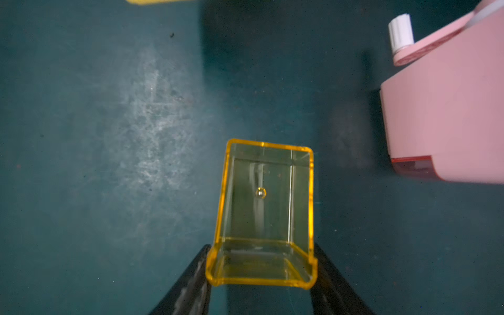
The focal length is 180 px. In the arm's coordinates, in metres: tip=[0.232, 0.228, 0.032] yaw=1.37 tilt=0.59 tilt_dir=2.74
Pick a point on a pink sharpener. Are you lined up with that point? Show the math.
Pink sharpener: pixel (450, 109)
Spot straight below the gripper: (252, 241)
Offset right in the image ~ 0.094 m
Offset up in the image ~ 0.071 m
Image right, in the arm's axes = (cos(yaw), sin(yaw)) = (cos(1.37), sin(1.37)) = (0.199, 0.980)
Image up, in the arm's axes = (-sin(yaw), cos(yaw)) = (-0.980, 0.199)
Move = offset right * image right + offset up * image up = 0.094 * (0.199, 0.980) + 0.071 * (-0.980, 0.199) = (-0.051, 0.106) m
Target = tip + move = (0.232, 0.228) + (-0.051, 0.106) = (0.181, 0.334) m
Distance to move = sqrt((-0.051)**2 + 0.106**2) = 0.118 m
Lined up (within 0.02 m)? 0.118 >= 0.02, so no
